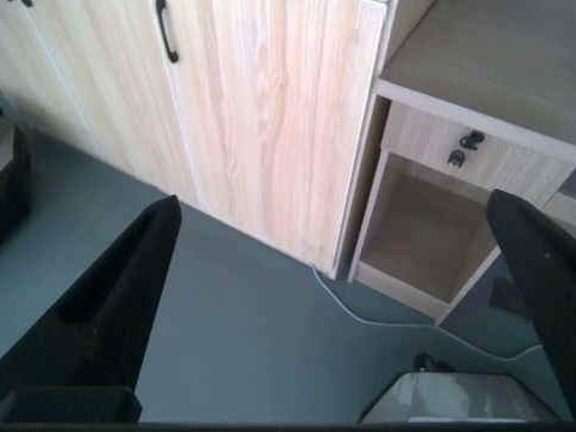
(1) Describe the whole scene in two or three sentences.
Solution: The view looks down at a tilted angle on a grey floor beside pale wood-grain furniture, with dark gripper fingers at the left and right edges. A tall cabinet with a black handle stands next to a desk-like unit that has a drawer above an open compartment. A thin pale cable runs along the floor, and a whitish object with dark parts sits near the bottom edge.
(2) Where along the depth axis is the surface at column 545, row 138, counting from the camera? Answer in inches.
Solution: roughly 22.1 inches
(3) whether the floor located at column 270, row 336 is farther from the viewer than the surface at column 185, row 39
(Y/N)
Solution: Y
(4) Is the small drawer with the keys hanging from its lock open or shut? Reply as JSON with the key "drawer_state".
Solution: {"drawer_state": "shut"}
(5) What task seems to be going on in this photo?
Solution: No clear task can be made out, as the gripper is open and holding nothing visible while facing the floor and furniture.
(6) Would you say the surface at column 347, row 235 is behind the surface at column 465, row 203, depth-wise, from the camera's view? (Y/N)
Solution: N
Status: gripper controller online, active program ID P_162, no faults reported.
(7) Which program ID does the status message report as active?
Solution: The active program ID is P_162.
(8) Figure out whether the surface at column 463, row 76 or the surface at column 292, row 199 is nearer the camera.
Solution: the surface at column 463, row 76
